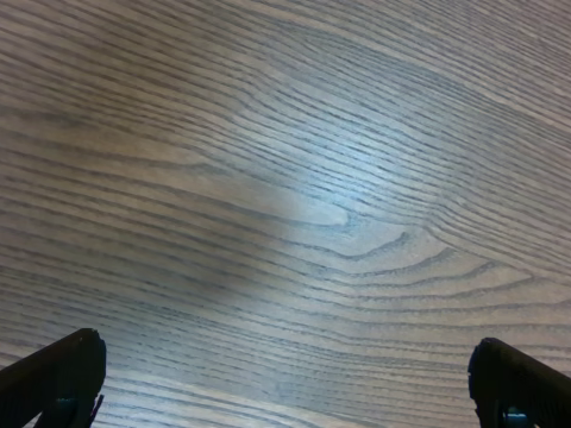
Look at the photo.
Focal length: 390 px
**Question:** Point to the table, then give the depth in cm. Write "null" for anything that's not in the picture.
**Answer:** (301, 178), 21.1 centimetres

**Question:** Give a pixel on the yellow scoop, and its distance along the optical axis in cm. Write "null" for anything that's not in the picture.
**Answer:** null

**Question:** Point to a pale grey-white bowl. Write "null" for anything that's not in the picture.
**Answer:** null

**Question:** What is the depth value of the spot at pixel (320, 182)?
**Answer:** About 21.3 centimetres

